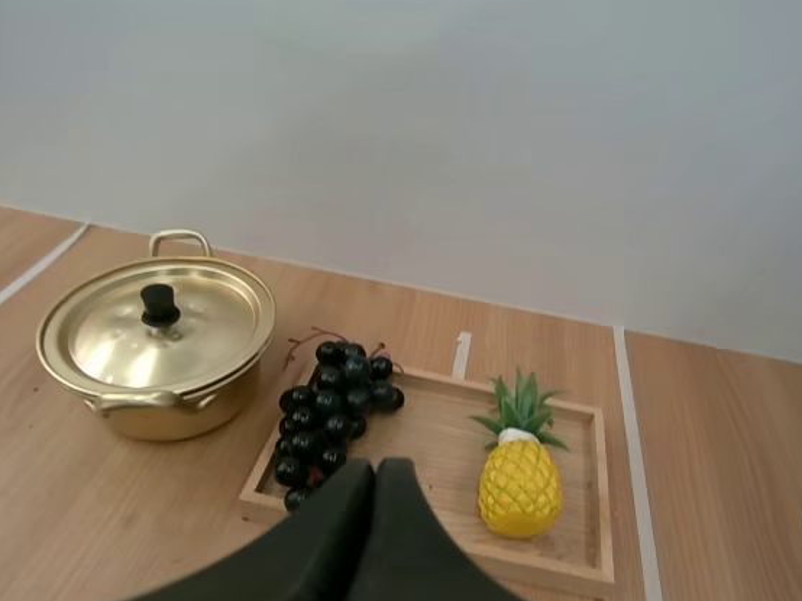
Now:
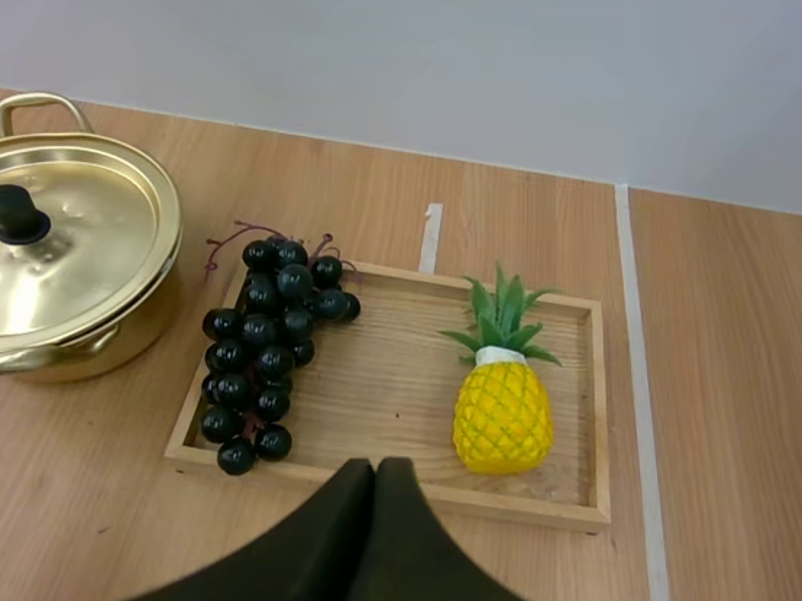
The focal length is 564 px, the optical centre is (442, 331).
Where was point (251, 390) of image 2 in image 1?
[316, 447]
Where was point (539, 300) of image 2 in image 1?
[550, 402]
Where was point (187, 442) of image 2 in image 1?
[258, 489]
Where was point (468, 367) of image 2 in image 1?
[490, 454]
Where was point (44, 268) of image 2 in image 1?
[171, 344]
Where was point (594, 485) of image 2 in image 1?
[599, 552]
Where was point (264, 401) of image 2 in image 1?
[326, 456]
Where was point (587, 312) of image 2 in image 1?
[590, 417]
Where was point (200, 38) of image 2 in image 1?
[297, 202]
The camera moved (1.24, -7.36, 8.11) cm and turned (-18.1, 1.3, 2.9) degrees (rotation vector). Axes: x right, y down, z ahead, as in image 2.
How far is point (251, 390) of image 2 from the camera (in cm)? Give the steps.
Match in image 1: (316, 447)
Lens distortion: small
Without the rotation = (316, 447) rotated by (18.1, -1.3, -2.9) degrees = (306, 274)
Parallax in y = 274 - 390 = -116 px
Pixels from centre = 274 - 331 = -57 px
Depth = (focal length * move down - pixels from centre * move ahead) / parallax = (564 * (-7.36) - (-57) * 8.11) / (-116) = (-4151.04 - (-462.27)) / (-116) = -3688.77 / (-116) = 31.8 cm
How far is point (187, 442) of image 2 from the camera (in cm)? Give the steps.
Match in image 1: (258, 489)
Lens distortion: small
Without the rotation = (258, 489) rotated by (18.1, -1.3, -2.9) degrees = (255, 316)
Parallax in y = 316 - 442 = -126 px
Pixels from centre = 316 - 331 = -15 px
Depth = (focal length * move down - pixels from centre * move ahead) / parallax = (564 * (-7.36) - (-15) * 8.11) / (-126) = (-4151.04 - (-121.65)) / (-126) = -4029.39 / (-126) = 32.0 cm
